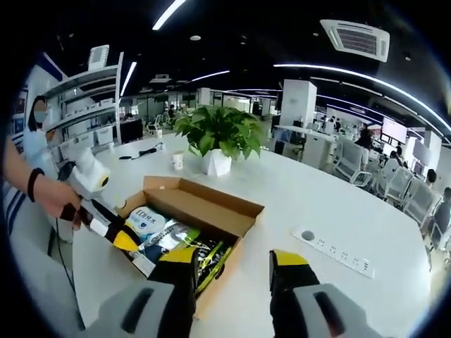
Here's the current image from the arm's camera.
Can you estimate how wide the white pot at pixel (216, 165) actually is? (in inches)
roughly 4.9 inches
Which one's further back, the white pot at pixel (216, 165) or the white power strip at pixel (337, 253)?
The white pot is more distant.
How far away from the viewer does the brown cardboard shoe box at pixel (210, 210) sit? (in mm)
I'd say 358 millimetres.
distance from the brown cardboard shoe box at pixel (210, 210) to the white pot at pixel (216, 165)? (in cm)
Roughly 29.0 centimetres in a straight line.
